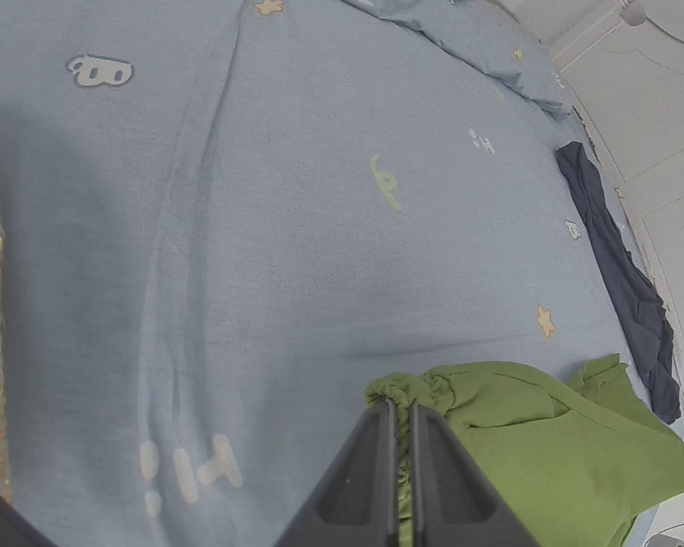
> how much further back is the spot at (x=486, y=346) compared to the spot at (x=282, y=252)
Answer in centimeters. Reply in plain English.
Subtracting the depth of the spot at (x=282, y=252) from that of the spot at (x=486, y=346) gives 4.6 cm.
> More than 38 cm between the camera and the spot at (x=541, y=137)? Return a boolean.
True
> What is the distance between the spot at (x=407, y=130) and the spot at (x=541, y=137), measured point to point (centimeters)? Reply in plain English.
The spot at (x=541, y=137) lies at a distance from the spot at (x=407, y=130) of about 40.9 cm.
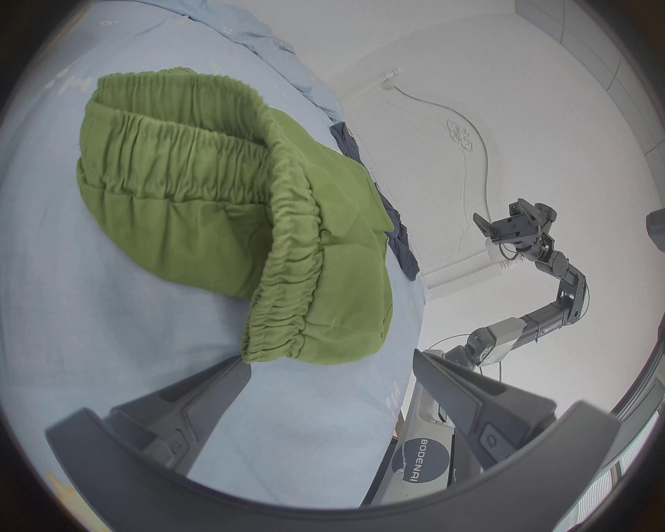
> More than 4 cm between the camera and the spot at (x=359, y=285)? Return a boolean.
True
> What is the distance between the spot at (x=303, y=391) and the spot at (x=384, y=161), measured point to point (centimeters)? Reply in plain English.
The spot at (x=384, y=161) lies at a distance from the spot at (x=303, y=391) of about 112.7 cm.
